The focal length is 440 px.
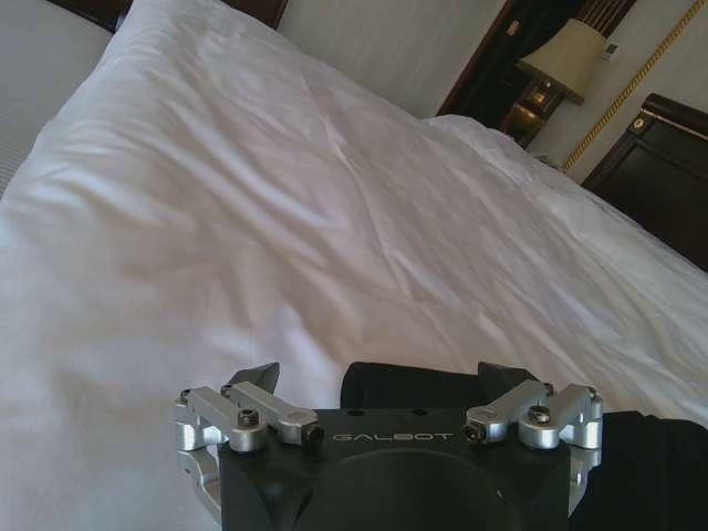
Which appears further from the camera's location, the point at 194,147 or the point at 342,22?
the point at 342,22

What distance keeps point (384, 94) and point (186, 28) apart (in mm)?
2898

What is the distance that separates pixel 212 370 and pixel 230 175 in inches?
10.32

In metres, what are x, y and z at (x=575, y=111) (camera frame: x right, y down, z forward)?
(1.284, -0.942, 2.540)

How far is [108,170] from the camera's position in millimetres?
340

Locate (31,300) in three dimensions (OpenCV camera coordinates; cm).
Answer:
(-16.0, 1.4, 21.4)

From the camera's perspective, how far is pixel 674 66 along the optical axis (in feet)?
6.946

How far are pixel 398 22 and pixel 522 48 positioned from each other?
1.006 m

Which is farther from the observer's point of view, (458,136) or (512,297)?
(458,136)

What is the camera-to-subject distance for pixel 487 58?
344.7 cm

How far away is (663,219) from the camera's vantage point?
6.498 feet

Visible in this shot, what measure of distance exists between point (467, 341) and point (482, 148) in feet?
4.348

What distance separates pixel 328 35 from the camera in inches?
125.14

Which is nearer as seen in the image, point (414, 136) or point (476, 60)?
point (414, 136)

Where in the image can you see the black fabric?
[409, 388]

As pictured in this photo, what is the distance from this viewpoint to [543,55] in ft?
7.631

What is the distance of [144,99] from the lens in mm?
474

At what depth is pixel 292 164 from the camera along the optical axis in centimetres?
53.2
